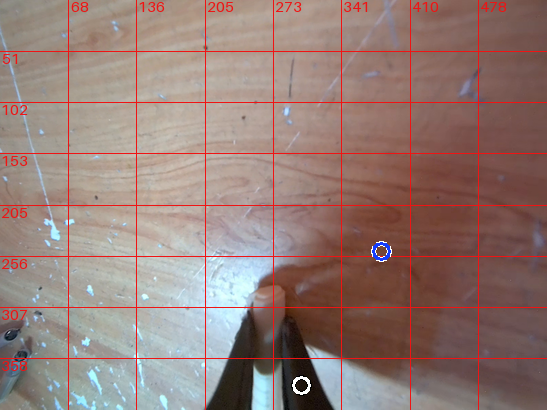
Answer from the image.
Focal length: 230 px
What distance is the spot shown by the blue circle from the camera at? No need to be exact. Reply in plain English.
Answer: Close to 3in.
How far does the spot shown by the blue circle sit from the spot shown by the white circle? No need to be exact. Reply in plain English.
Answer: Around 2in, point to point.
